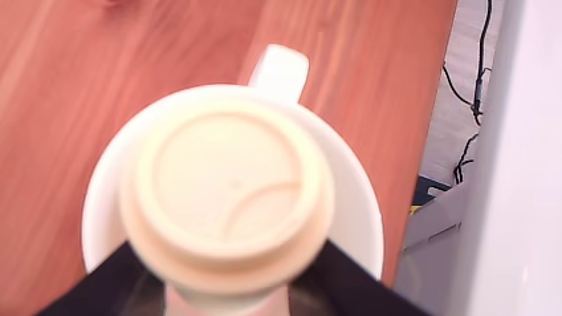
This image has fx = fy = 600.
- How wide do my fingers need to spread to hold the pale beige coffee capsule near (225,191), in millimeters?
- 33 mm.
